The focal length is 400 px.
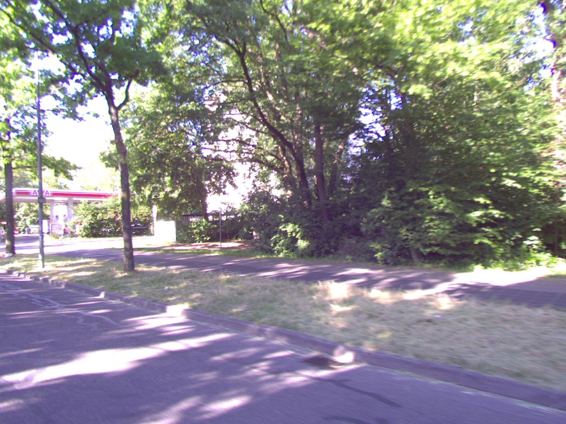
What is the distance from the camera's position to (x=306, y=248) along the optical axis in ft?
53.2

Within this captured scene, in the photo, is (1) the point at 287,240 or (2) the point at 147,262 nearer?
(2) the point at 147,262

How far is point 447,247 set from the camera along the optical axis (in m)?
11.3

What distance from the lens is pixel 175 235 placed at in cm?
2919

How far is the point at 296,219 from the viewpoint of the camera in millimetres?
15874

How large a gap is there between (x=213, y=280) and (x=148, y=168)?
18.4 meters

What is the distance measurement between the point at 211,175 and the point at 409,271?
2526 cm

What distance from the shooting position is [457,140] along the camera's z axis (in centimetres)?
1127

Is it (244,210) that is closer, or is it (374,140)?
(374,140)

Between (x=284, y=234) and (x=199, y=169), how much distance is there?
12915 mm

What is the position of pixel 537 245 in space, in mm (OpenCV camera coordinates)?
(7966, 1022, 12305)

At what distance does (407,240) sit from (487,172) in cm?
294

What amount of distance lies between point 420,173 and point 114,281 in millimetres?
8819

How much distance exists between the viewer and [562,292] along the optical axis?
7.02 metres

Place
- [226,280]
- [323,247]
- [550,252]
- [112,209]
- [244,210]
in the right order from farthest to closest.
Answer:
[112,209] → [244,210] → [323,247] → [550,252] → [226,280]

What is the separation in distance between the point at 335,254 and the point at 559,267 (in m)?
7.57

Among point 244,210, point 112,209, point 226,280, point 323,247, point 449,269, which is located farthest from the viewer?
point 112,209

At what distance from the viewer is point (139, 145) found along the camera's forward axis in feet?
61.9

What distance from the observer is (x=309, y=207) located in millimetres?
17499

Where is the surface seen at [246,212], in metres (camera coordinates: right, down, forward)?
(-1.84, 0.01, 20.47)

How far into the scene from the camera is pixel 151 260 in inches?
618

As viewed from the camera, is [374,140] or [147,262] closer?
[374,140]

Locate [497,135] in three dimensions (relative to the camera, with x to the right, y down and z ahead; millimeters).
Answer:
(5625, -1944, 10369)
